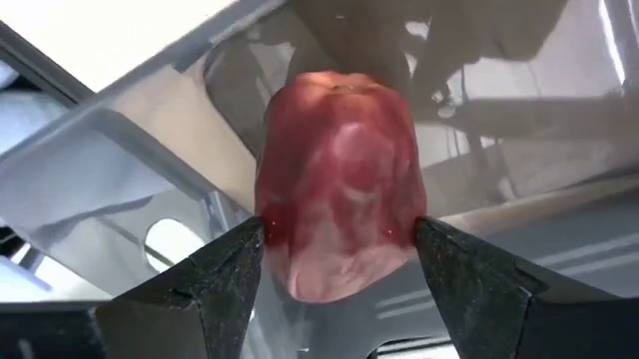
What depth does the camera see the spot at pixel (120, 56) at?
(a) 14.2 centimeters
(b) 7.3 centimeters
(a) 14.2 centimeters
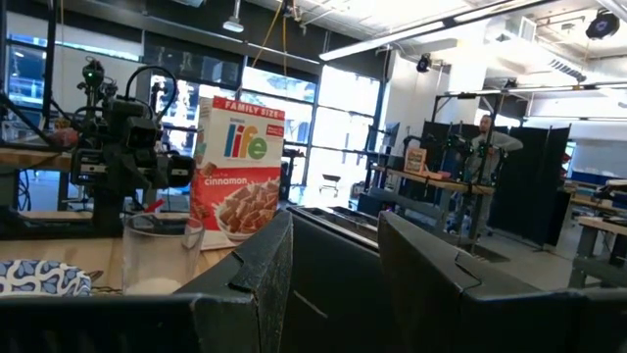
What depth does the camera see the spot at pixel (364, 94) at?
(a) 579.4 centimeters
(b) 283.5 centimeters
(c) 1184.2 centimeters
(a) 579.4 centimeters
